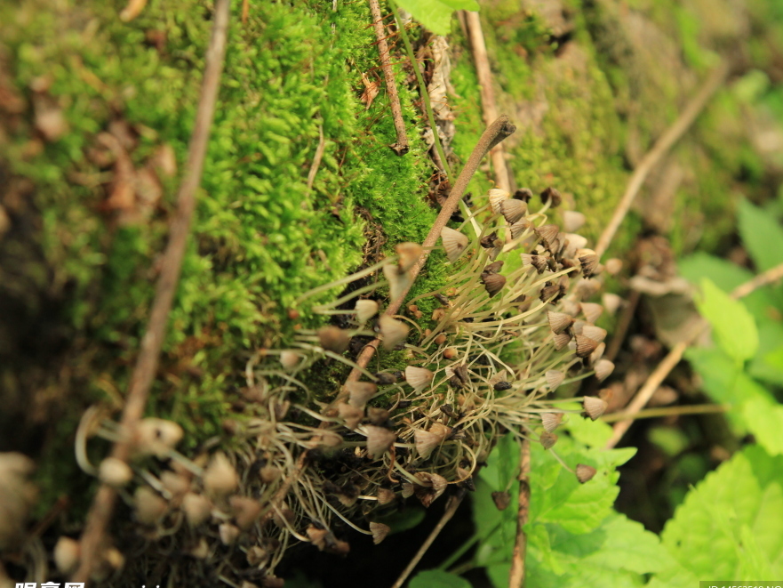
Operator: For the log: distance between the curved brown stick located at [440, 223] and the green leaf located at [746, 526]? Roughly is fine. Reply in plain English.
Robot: The green leaf located at [746, 526] lies at a distance from the curved brown stick located at [440, 223] of about 18 centimetres.
